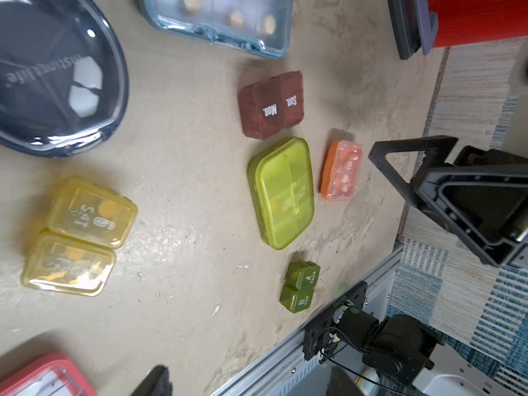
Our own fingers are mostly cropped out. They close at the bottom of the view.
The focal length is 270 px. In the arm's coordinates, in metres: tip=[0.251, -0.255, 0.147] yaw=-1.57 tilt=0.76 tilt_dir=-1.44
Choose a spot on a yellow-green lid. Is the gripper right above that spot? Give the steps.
Yellow-green lid: pixel (280, 178)
Going straight down, the gripper lands at: (124, 255)
Offset right in the picture ≈ 0.140 m
Offset up in the picture ≈ 0.033 m
Picture right, in the arm's axes = (cos(yaw), sin(yaw)) = (cos(-1.57), sin(-1.57)) = (0.001, -1.000)
Picture up, in the arm's axes = (-sin(yaw), cos(yaw)) = (1.000, 0.001)
Move = offset right * picture right + offset up * picture up = 0.140 * (0.001, -1.000) + 0.033 * (1.000, 0.001) = (0.033, -0.140) m
Goal = tip + move = (0.251, -0.255) + (0.033, -0.140) = (0.284, -0.395) m
Distance to move = sqrt(0.033^2 + (-0.140)^2) = 0.144 m
Lined up (within 0.02 m)? 0.144 >= 0.02, so no
